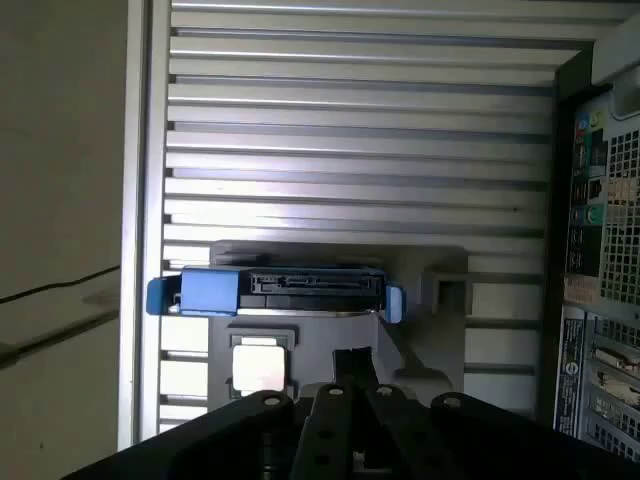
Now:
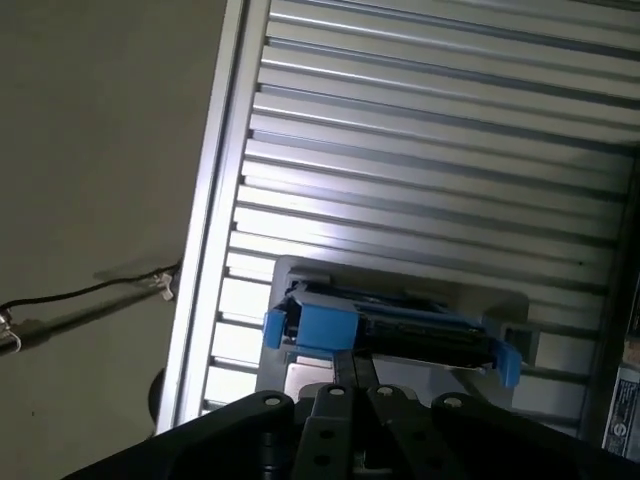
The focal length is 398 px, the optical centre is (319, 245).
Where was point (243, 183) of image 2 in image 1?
[170, 175]
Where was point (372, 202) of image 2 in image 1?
[299, 176]
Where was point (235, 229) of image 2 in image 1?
[169, 222]
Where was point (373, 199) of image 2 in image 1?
[300, 173]
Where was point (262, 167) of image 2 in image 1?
[186, 157]
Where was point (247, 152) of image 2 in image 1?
[169, 144]
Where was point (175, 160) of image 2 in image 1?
hidden
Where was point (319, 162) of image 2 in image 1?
[242, 144]
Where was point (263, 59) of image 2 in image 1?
[172, 50]
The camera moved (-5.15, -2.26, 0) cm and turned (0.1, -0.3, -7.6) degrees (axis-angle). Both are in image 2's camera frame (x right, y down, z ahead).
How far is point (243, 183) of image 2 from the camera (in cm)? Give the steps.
In image 1: (170, 175)
Lens distortion: small
Corrected for the turn = (170, 175) rotated by (-0.1, 0.3, 7.6) degrees = (183, 157)
Disparity in x = 183 − 243 = -60 px
Pixels from centre = 183 − 319 = -136 px
Depth = (focal length × move right − pixels from centre × move ahead) / disparity = (398 × (-5.15) − (-136) × 0) / (-60) = (-2049.7 − 0) / (-60) = -2049.7 / (-60) = 34.2 cm
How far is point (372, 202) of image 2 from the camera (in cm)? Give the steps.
In image 1: (299, 176)
Lens distortion: small
Corrected for the turn = (299, 176) rotated by (-0.1, 0.3, 7.6) degrees = (310, 175)
Disparity in x = 310 − 372 = -62 px
Pixels from centre = 310 − 319 = -9 px
Depth = (focal length × move right − pixels from centre × move ahead) / disparity = (398 × (-5.15) − (-9) × 0) / (-62) = (-2049.7 − 0) / (-62) = -2049.7 / (-62) = 33.1 cm
